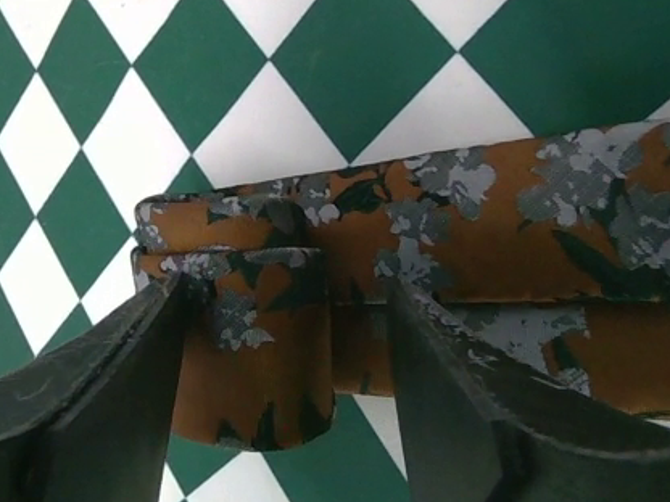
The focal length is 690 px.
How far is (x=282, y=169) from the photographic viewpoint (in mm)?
180

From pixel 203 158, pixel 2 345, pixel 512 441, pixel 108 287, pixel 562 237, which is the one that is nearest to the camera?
pixel 512 441

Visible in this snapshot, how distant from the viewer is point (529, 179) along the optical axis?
13.2cm

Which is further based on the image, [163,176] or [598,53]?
[163,176]

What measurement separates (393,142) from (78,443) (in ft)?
0.348

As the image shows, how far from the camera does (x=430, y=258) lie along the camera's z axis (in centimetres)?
14.6

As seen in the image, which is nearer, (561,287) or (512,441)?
(512,441)

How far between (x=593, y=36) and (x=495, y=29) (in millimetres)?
20

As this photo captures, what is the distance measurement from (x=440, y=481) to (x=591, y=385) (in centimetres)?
5.3

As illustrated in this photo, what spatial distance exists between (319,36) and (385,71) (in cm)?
2.1

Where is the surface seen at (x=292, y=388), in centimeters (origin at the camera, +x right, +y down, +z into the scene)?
(-0.9, 2.7, 13.9)

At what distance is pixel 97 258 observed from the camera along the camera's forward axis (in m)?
0.226

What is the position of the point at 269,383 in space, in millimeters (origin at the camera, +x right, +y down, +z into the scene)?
(-13, 26, 138)

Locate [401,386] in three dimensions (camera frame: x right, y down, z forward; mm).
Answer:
(12, 25, 129)

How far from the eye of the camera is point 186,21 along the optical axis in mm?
193

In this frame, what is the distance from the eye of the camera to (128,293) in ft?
0.717

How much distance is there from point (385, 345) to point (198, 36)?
0.101m

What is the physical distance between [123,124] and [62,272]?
0.200ft

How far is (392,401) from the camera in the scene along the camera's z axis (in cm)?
16.9

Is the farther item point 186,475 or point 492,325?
point 186,475

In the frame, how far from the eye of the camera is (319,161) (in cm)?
17.3

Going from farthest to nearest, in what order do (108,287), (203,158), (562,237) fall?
(108,287), (203,158), (562,237)

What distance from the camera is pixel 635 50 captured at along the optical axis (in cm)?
13.1
